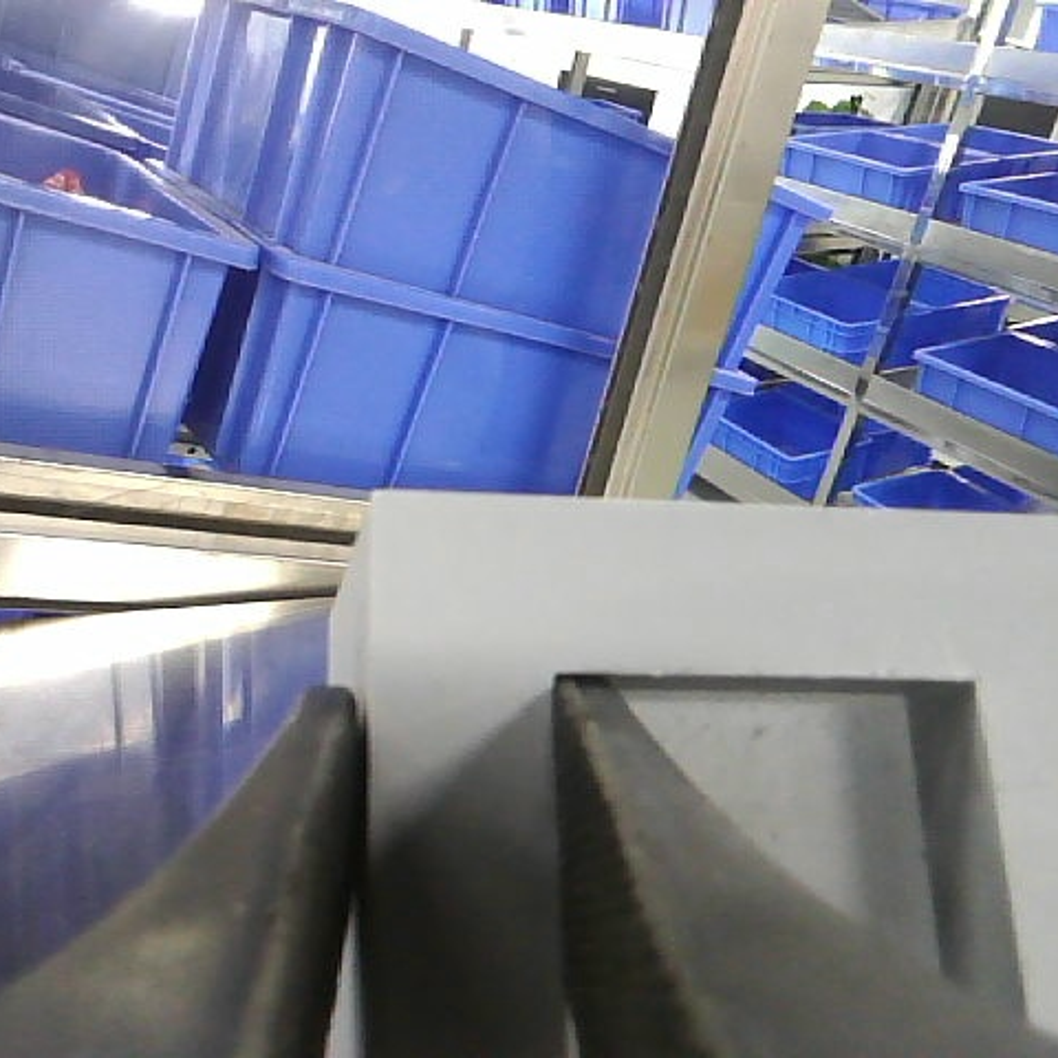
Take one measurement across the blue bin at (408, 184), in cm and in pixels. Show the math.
Real span ≈ 15.7 cm
Opposite edges: (381, 276), (449, 46)
Apparent span = √((449 − 381)² + (276 − 46)²) = 240 px
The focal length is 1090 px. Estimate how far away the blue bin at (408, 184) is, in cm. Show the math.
Depth = focal length × real span ÷ apparent span = 1090 × 15.7 ÷ 240 = 71.3 cm
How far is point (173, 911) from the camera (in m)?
0.07
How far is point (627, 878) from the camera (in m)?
0.09
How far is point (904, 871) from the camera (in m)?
0.13
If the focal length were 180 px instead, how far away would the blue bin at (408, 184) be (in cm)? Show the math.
Depth = focal length × real span ÷ apparent span = 180 × 15.7 ÷ 240 = 11.8 cm
